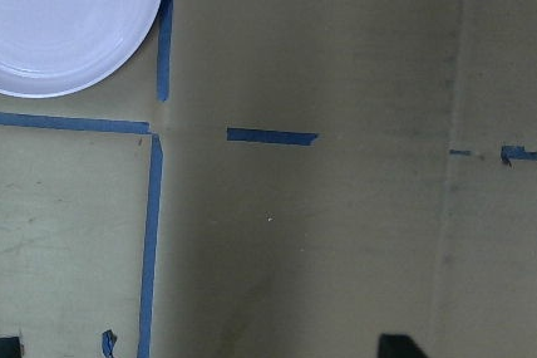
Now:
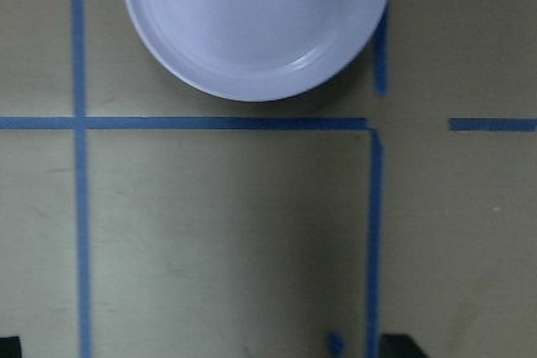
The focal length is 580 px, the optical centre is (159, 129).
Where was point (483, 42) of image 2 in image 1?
[261, 56]
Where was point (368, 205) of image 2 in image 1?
[147, 208]
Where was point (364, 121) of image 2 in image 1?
[146, 125]
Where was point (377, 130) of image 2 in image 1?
[158, 134]
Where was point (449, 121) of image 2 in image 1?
[228, 130]
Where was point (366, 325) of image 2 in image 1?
[139, 328]
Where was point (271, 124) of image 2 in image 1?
[56, 123]
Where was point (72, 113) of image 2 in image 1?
out of view
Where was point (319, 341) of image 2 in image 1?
[96, 342]
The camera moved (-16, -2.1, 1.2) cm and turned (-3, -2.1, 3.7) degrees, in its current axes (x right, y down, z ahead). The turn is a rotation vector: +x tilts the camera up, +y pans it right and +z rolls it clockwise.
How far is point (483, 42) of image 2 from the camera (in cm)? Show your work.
Match in image 1: (261, 56)
Lens distortion: small
Corrected for the turn = (261, 56) rotated by (3, 2.1, -3.7) degrees = (278, 17)
Disparity in x = 278 − 483 = -205 px
Pixels from centre = 278 − 159 = 119 px
Depth = (focal length × move right − pixels from centre × move ahead) / disparity = (580 × (-16) − 119 × 1.2) / (-205) = (-9280 − 142.8) / (-205) = -9422.8 / (-205) = 46.0 cm
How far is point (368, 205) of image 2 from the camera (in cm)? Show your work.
Match in image 1: (147, 208)
Lens distortion: small
Corrected for the turn = (147, 208) rotated by (3, 2.1, -3.7) degrees = (172, 177)
Disparity in x = 172 − 368 = -196 px
Pixels from centre = 172 − 159 = 13 px
Depth = (focal length × move right − pixels from centre × move ahead) / disparity = (580 × (-16) − 13 × 1.2) / (-196) = (-9280 − 15.6) / (-196) = -9295.6 / (-196) = 47.4 cm
